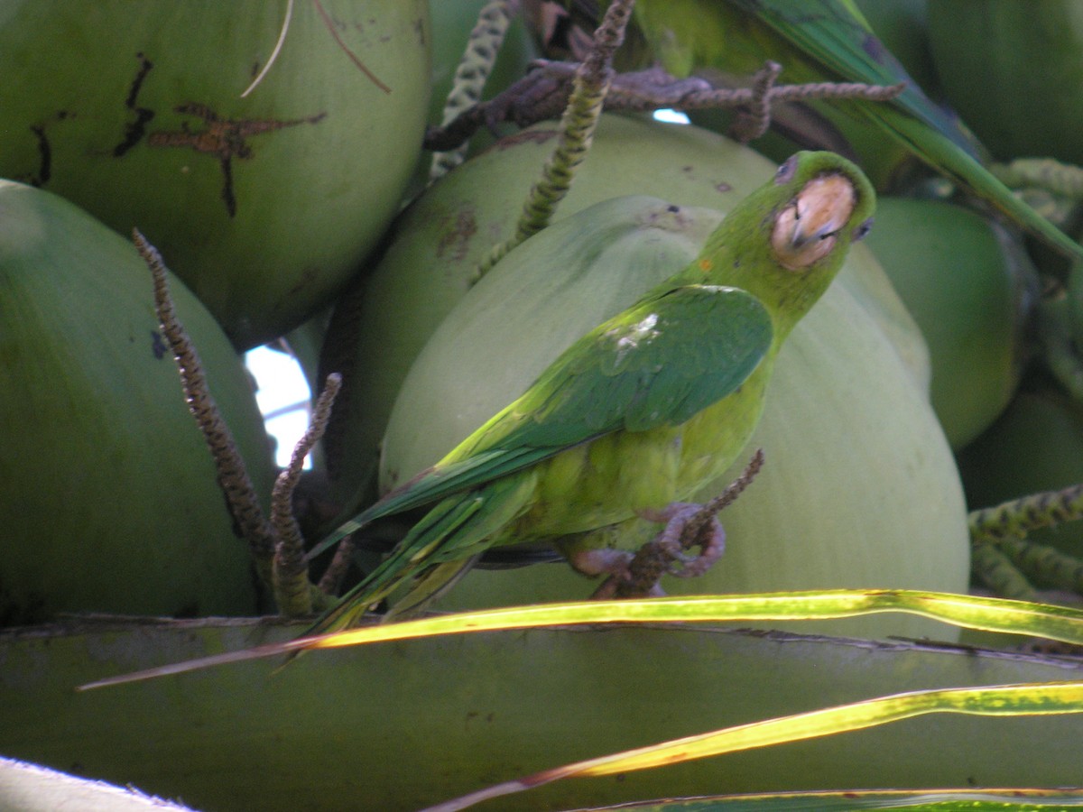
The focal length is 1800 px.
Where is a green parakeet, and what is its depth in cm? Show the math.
Position in the image: (633, 400)
Opposite edges: (316, 629), (871, 191)
Size in the image = √((871 - 316)² + (629 - 191)²) = 707 px
Actual size ≈ 24.4 cm
Depth = focal length · actual size / size in the image = 1800 · 24.4 / 707 = 62.1 cm
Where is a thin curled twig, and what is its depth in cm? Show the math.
Position in the image: (629, 98)
Opposite edges: (428, 131), (902, 86)
Size in the image = √((902 - 428)² + (131 - 86)²) = 476 px
Actual size ≈ 21.5 cm
Depth = focal length · actual size / size in the image = 1800 · 21.5 / 476 = 81.3 cm
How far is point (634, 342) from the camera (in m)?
0.619
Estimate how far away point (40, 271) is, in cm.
59.1
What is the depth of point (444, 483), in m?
0.573
